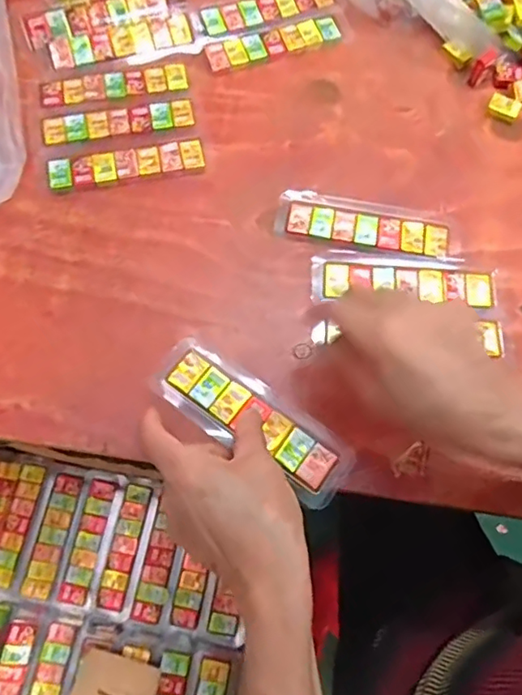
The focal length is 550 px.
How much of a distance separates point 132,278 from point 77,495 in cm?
28.8

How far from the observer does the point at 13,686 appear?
0.516 metres

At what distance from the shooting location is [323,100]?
0.471 metres

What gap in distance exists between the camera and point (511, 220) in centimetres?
42.8

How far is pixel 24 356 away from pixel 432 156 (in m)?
0.350

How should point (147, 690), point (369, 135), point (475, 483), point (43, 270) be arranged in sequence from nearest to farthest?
point (475, 483)
point (43, 270)
point (369, 135)
point (147, 690)

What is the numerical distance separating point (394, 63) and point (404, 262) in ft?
0.655

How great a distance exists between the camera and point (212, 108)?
0.458 meters

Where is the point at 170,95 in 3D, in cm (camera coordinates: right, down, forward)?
(-7.5, -20.9, 45.6)

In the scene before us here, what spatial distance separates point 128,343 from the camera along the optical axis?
0.388 meters

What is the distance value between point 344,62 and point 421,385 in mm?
333

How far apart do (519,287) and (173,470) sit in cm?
28.3

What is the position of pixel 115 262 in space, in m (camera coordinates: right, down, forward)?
(-0.108, -0.063, 0.409)

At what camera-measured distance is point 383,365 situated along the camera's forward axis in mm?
291

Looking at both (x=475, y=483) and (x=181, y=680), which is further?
(x=181, y=680)

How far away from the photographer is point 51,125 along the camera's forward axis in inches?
17.43

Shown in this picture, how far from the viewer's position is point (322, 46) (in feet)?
1.586

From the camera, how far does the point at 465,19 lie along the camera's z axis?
457mm

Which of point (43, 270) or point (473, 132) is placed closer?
point (43, 270)

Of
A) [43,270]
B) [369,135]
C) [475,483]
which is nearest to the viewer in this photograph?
[475,483]

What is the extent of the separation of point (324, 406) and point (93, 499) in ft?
1.046

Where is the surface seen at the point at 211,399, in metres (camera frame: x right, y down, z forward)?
(-0.032, 0.034, 0.358)
